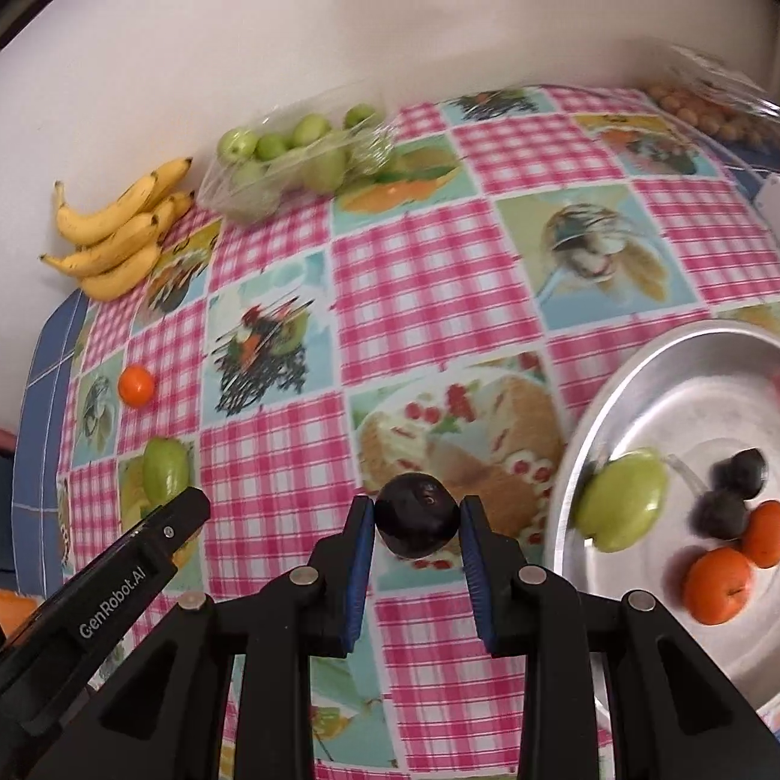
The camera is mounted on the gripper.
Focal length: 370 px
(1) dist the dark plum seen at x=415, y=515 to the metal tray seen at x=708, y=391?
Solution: 18.5 centimetres
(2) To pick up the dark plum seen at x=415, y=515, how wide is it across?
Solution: 2.7 centimetres
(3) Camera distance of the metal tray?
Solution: 16.3 centimetres
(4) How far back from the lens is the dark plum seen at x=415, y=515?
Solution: 11.3 centimetres
